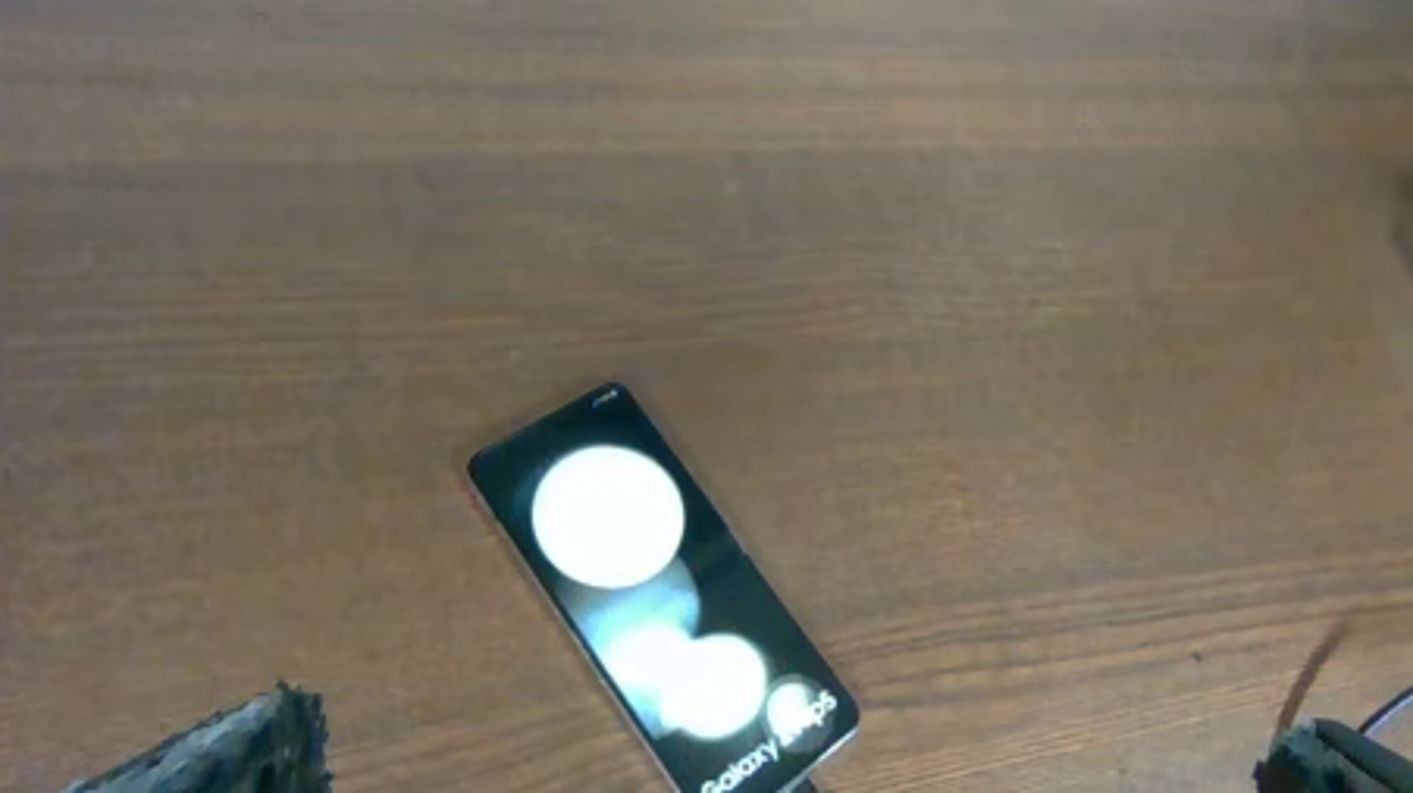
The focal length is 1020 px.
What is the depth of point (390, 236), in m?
0.419
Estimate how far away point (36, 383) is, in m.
0.356
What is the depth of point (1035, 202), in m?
0.529
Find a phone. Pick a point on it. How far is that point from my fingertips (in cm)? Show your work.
Where the fingertips would meet: at (803, 766), depth ≈ 9.5 cm
Phone: at (709, 666), depth ≈ 37.1 cm
Forward = object depth - fingertip depth = 37.1 - 9.5 = 27.6 cm
Right of the fingertips ≈ -3.7 cm
Down from the fingertips ≈ 6.1 cm
Straight-line distance = √(forward² + right² + down²) = √(27.6² + (-3.7)² + 6.1²) = 28.5 cm
